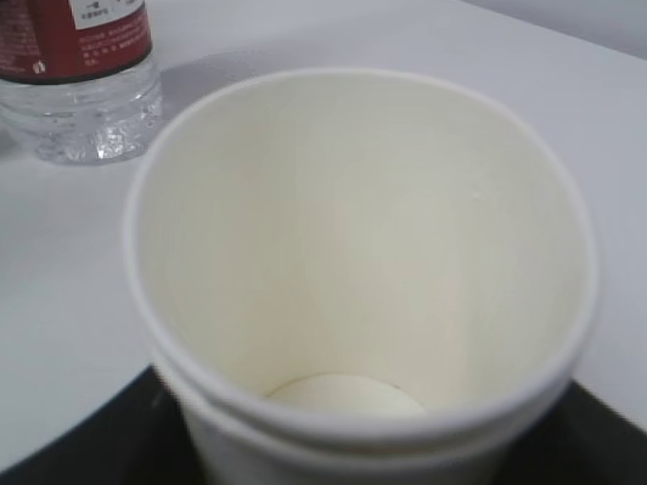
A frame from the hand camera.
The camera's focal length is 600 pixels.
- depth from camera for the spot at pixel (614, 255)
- Relative to the camera, the spot at pixel (614, 255) sits at a depth of 214 mm.
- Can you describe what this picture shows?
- A white cup is seen close up from above on a pale surface, with dark shapes on either side of it and part of a red-labelled clear bottle behind it.
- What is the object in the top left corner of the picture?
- It is the lower part of a clear plastic bottle with a dark red label.
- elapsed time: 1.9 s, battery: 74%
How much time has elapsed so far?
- The elapsed time is 1.9 s.
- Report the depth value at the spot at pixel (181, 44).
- The spot at pixel (181, 44) sits 363 mm from the camera.
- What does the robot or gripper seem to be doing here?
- Grasping a white cup
